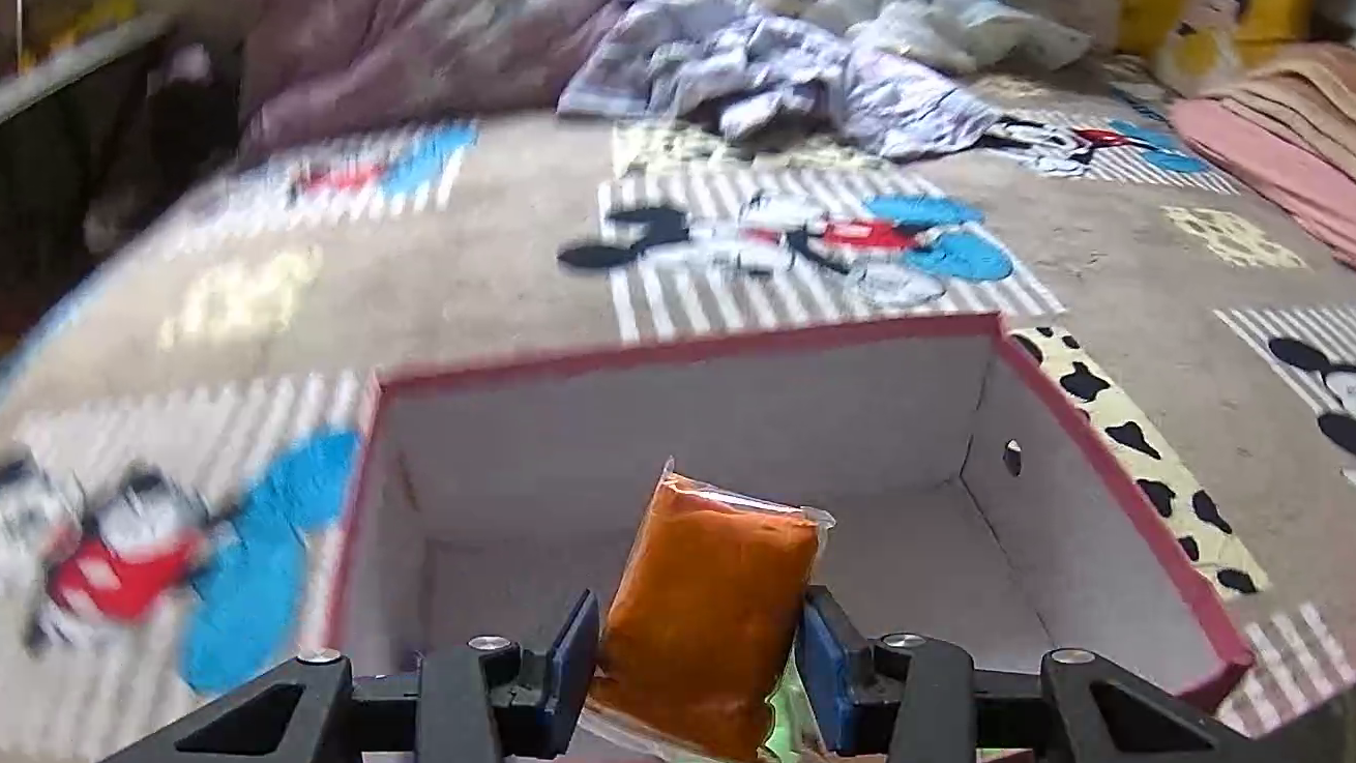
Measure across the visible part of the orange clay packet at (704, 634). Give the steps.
Actual span ≈ 4.8 cm
Endpoints: (674, 741), (745, 496)
Span in the image = sqrt((745 - 674)^2 + (741 - 496)^2) = 255 px
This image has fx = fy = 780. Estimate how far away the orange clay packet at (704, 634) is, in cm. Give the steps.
Distance from the camera = focal length * actual span / span in the image = 780 * 4.8 / 255 = 14.7 cm
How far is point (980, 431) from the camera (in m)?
0.37
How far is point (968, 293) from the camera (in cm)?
57.5
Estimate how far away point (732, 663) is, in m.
0.13
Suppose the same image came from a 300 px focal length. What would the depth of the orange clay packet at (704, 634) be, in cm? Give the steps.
Distance from the camera = focal length * actual span / span in the image = 300 * 4.8 / 255 = 5.6 cm
